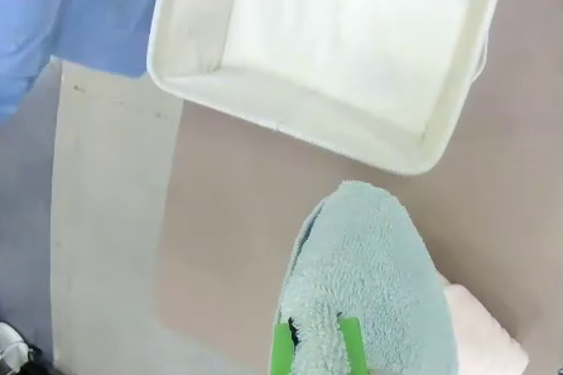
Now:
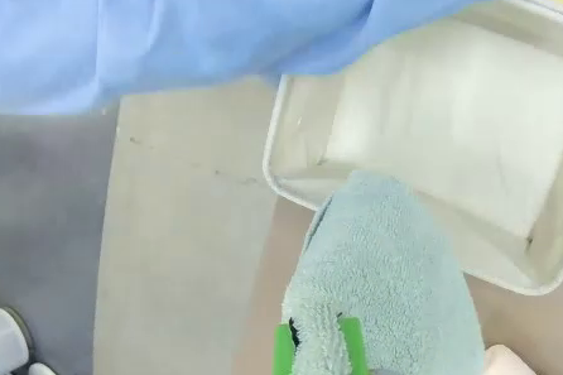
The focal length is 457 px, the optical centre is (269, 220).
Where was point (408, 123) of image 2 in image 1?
[299, 27]
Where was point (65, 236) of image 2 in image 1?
[17, 191]
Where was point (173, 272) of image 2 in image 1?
[122, 218]
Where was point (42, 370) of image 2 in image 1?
[4, 329]
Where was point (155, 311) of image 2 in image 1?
[107, 259]
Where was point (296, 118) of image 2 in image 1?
[181, 23]
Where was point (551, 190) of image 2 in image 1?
[445, 86]
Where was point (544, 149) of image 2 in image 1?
[436, 46]
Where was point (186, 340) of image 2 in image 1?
[138, 286]
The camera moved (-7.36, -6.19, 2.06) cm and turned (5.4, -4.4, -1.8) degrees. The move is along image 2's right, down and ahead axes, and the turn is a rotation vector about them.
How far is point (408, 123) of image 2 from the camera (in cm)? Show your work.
Match in image 1: (299, 27)
Lens distortion: too large to triangulate
Estimated depth ≈ 47.4 cm
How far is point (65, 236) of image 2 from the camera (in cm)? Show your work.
Match in image 1: (17, 191)
Lens distortion: too large to triangulate
Estimated depth ≈ 210.9 cm
